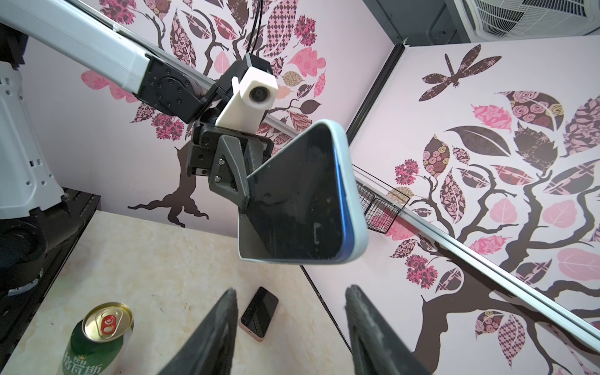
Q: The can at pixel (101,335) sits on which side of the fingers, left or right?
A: left
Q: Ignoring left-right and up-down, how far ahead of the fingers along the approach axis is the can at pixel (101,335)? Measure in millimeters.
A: around 91 mm
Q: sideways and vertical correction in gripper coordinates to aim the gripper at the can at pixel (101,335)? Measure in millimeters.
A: left 243 mm, then down 194 mm
